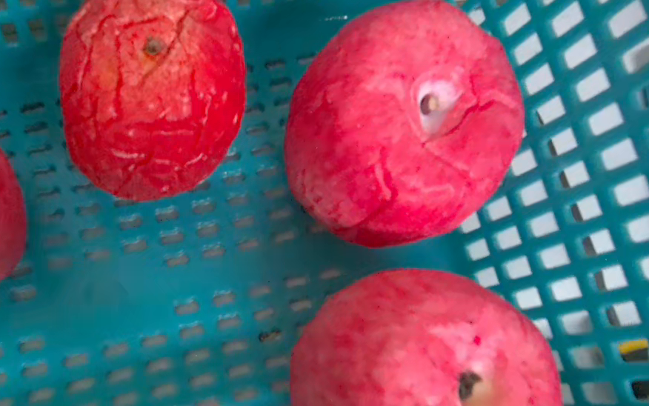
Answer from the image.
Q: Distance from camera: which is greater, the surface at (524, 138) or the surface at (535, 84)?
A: surface at (535, 84)
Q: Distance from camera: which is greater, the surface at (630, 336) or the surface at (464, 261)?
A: surface at (464, 261)
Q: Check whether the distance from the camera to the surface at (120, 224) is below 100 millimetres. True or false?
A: False
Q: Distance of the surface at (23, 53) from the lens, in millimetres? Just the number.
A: 186
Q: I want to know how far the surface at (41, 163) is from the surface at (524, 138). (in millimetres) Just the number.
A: 178
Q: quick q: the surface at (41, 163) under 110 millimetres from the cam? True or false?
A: False
